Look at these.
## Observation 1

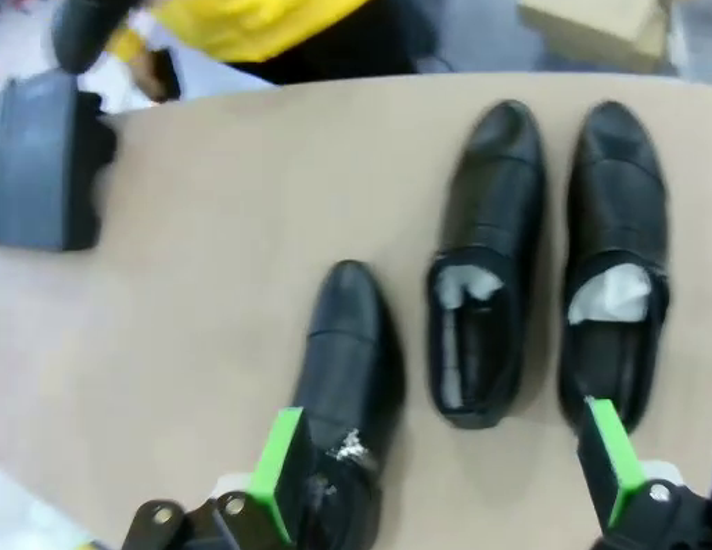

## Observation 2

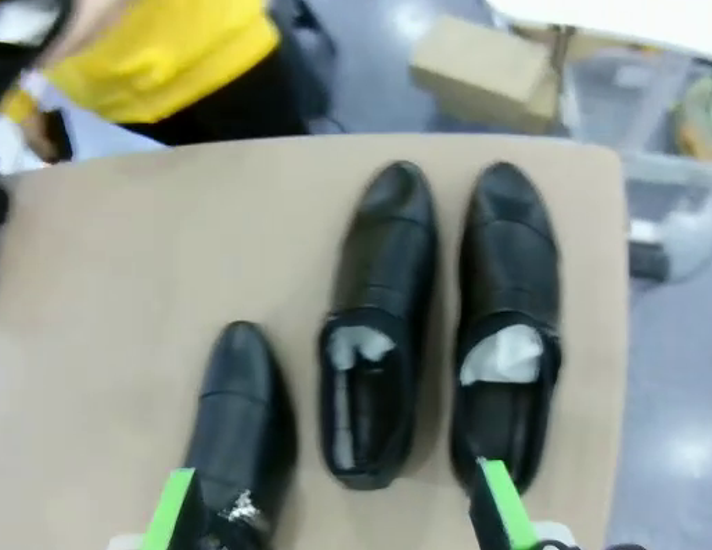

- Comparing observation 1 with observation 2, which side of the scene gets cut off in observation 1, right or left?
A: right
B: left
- A
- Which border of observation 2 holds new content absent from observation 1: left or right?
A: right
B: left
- A
